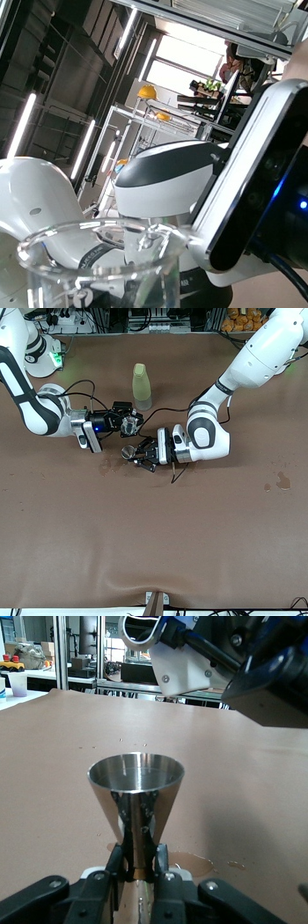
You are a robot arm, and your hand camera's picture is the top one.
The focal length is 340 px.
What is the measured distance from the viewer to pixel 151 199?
0.731 ft

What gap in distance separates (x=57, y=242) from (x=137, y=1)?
1.375 m

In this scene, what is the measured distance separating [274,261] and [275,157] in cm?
6.2

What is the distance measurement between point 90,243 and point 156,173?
0.099m

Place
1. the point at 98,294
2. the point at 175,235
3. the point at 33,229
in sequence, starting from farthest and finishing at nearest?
the point at 33,229, the point at 175,235, the point at 98,294

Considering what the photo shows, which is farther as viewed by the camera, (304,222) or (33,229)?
(33,229)

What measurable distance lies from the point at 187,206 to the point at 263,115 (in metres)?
0.093

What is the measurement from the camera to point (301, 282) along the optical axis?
16.9cm

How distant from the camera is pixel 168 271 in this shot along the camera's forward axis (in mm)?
101

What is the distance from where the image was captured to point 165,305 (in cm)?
10.1

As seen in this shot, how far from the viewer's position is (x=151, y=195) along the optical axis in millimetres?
222

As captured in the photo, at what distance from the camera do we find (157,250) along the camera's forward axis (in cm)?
12.3

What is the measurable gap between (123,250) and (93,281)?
0.125ft

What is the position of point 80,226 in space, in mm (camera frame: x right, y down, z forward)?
(-29, 29, 132)

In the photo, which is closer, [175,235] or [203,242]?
[175,235]

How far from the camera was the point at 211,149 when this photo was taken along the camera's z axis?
0.726ft

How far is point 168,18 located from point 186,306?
4.202 feet

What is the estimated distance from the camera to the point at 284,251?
0.548 ft

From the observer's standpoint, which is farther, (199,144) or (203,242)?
(199,144)

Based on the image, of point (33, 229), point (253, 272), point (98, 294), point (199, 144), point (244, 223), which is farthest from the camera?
point (33, 229)

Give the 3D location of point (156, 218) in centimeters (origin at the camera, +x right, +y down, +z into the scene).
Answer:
(0.1, 4.3, 22.4)

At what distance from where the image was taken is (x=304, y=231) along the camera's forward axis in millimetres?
151

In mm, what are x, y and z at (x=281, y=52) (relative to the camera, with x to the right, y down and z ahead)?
(477, -381, 1309)
